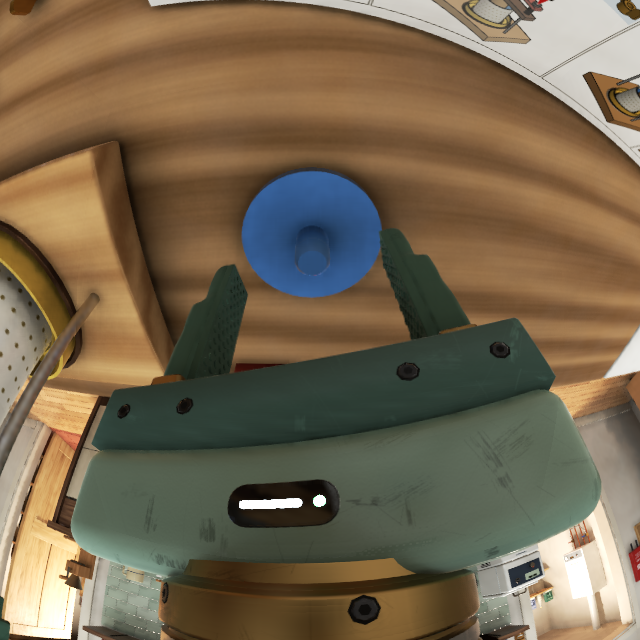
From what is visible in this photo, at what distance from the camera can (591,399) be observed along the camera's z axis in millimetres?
1919

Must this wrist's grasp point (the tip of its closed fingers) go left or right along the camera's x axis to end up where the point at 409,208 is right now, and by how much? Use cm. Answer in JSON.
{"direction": "right", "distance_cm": 5.8}

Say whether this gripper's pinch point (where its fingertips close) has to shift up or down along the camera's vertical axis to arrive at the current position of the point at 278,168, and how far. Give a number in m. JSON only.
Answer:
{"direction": "up", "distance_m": 0.055}

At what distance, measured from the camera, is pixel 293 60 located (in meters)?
0.116

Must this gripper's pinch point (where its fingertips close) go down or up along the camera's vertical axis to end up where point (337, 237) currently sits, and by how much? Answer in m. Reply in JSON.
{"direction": "up", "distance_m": 0.019}

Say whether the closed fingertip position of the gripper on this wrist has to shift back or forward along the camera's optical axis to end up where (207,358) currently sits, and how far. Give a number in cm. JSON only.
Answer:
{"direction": "back", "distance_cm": 4.7}

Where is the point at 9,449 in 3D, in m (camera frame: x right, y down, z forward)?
(-0.137, 0.057, 0.079)

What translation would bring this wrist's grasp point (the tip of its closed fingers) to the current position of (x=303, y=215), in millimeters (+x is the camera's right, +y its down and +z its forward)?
(-4, -29, 11)

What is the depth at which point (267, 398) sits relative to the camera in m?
0.063

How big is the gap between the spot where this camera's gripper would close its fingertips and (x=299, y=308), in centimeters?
7.1

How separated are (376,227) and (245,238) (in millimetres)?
74

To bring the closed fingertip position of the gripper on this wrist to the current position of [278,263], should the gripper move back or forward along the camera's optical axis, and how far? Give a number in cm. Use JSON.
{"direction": "forward", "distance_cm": 3.0}

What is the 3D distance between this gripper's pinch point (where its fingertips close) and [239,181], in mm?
64

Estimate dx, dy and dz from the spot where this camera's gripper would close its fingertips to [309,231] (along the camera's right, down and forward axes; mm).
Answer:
(0, -19, 9)

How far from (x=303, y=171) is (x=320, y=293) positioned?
3.04 inches

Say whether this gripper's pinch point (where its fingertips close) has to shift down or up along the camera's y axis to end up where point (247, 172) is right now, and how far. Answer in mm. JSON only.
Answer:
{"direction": "up", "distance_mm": 54}

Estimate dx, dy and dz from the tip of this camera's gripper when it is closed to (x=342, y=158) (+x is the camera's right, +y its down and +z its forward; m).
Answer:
(0.017, -0.060, 0.002)

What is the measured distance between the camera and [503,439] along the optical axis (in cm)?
4.3

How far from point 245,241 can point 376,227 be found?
75 mm

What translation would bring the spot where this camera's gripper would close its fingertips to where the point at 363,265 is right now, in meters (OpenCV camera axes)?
(0.031, -0.005, 0.033)
